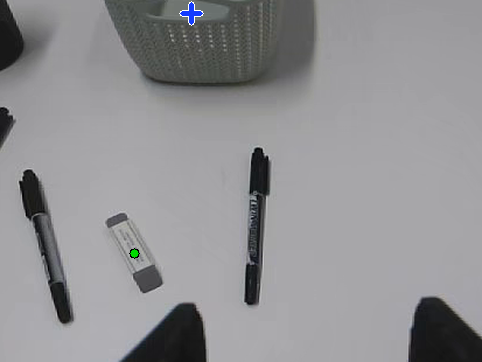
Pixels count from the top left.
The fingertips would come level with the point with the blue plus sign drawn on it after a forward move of 40cm.
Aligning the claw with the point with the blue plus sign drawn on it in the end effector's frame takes 9cm to the left and 4cm up.
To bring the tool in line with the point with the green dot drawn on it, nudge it left.
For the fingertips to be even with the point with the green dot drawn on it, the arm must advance 25cm.
